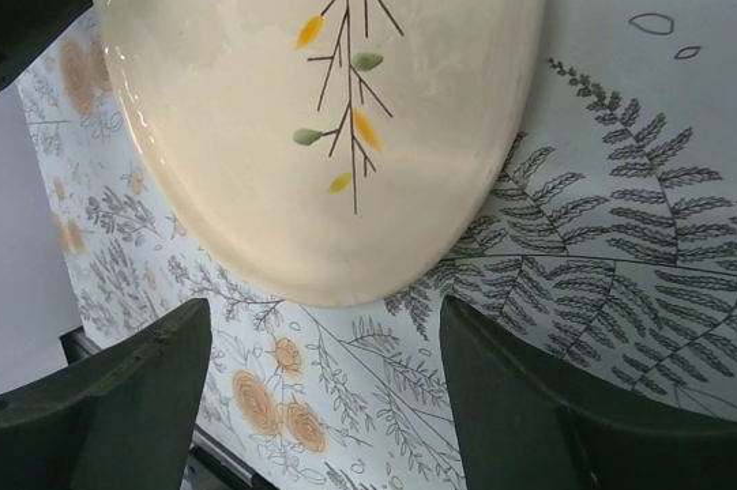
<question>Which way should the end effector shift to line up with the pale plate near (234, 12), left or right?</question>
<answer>left</answer>
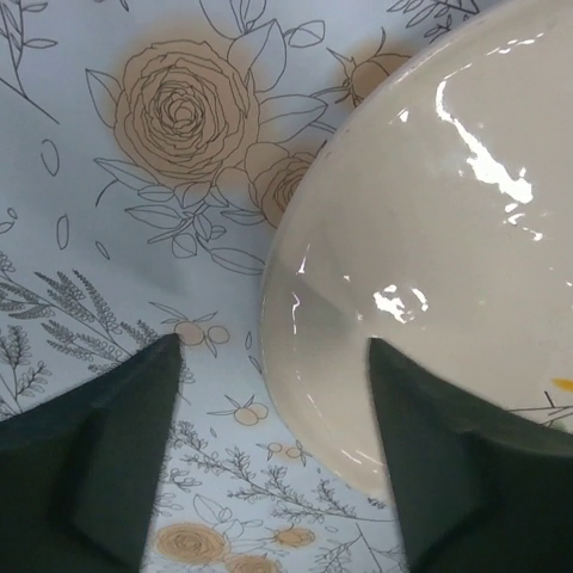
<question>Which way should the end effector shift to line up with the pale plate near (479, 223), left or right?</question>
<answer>right</answer>
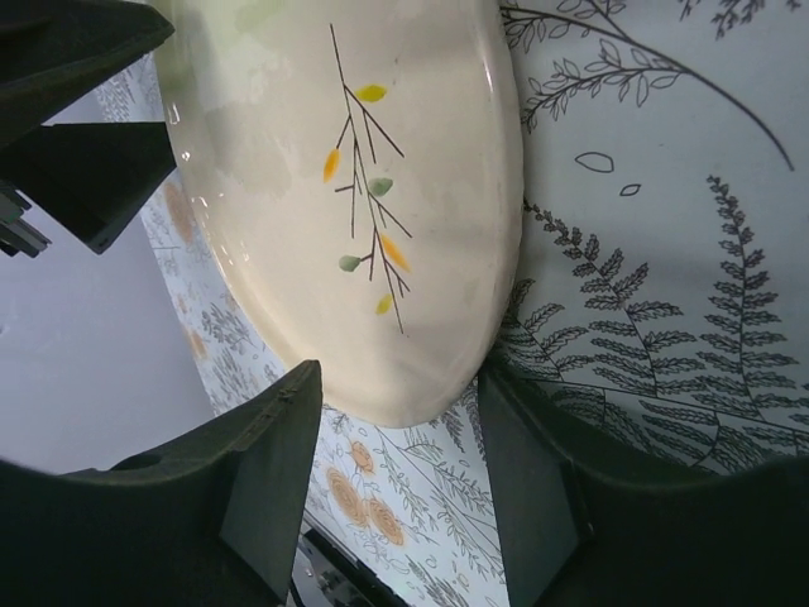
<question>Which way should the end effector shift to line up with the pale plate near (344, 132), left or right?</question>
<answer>left</answer>
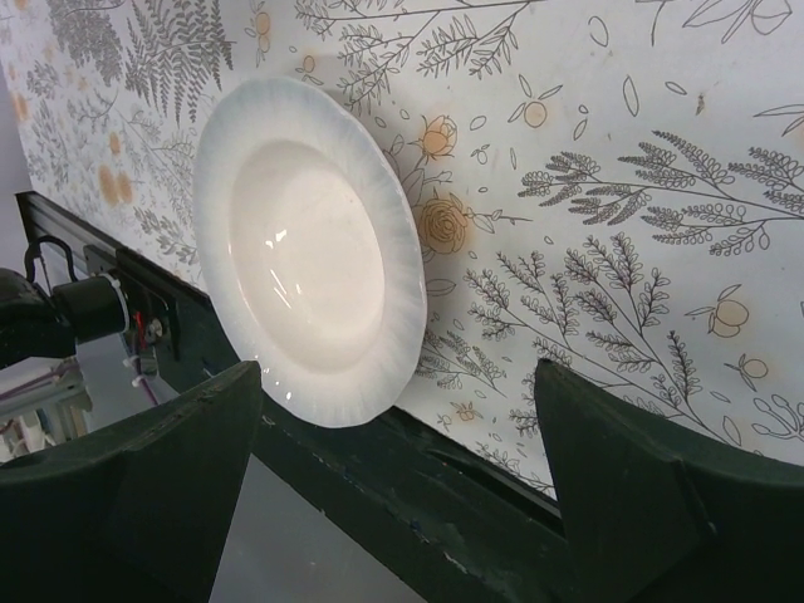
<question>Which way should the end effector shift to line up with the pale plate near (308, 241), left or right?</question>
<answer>left</answer>
